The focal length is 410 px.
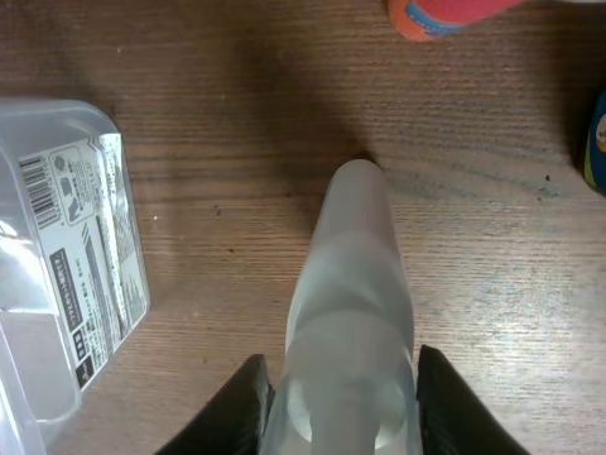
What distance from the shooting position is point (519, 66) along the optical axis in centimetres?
15.5

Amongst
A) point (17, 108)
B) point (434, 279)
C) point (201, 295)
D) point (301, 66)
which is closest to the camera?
point (17, 108)

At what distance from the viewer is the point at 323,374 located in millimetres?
80

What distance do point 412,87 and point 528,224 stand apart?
0.263 ft

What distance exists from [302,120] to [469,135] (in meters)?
0.07

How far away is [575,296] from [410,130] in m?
0.11

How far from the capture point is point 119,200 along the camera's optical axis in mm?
185

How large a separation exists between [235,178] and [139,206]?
0.168 ft

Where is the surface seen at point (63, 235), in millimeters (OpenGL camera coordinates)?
(-84, -3, -149)

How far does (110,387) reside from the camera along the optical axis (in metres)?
0.25

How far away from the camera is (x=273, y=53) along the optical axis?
168 mm

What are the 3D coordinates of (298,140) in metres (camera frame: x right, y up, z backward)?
(-0.002, 0.038, -0.180)

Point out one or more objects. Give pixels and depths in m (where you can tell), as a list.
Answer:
- orange tube (443, 15)
- white bottle (349, 253)
- printed label (91, 247): 0.166 m

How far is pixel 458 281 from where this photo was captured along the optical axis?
0.632 feet

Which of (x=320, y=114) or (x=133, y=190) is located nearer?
(x=320, y=114)

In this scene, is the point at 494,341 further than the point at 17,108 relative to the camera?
Yes

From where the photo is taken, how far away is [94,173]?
0.17 metres

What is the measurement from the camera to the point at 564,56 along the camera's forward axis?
15.1 centimetres
